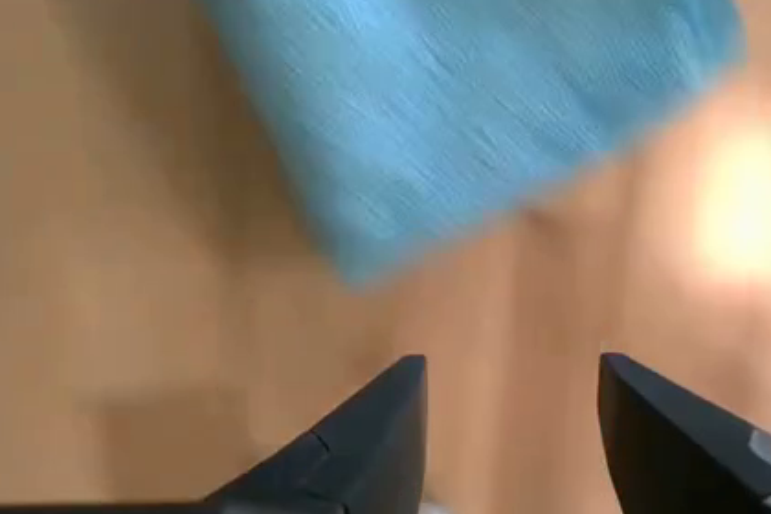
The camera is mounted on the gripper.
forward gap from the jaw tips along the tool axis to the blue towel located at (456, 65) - 0.087 meters
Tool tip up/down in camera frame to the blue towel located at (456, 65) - Up
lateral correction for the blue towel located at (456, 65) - 0.014 meters left
